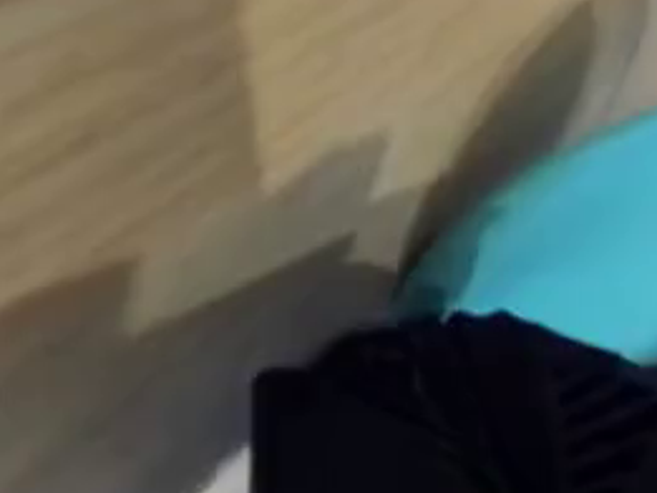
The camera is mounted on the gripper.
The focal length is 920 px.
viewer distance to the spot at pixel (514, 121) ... 7.8in
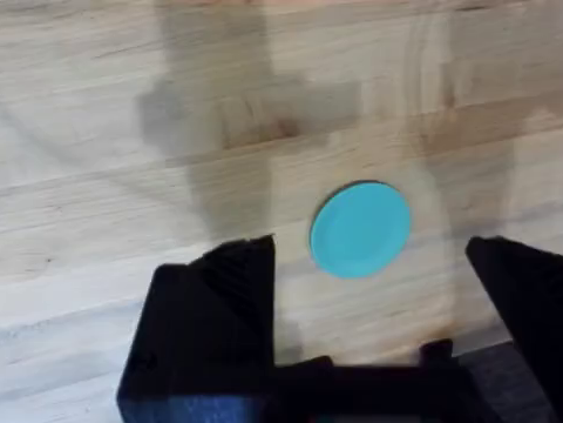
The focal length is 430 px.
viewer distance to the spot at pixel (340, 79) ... 15.6in
